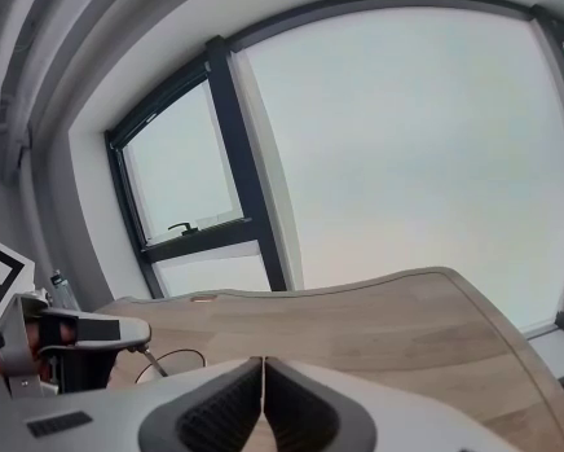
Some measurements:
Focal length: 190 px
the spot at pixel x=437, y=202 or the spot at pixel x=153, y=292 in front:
The spot at pixel x=437, y=202.
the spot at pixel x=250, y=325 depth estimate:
14 inches.
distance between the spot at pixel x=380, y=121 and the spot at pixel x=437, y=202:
15 inches.
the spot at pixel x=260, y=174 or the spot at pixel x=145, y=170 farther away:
The spot at pixel x=145, y=170.
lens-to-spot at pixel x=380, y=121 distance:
28 inches.
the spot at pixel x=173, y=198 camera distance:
40 inches.
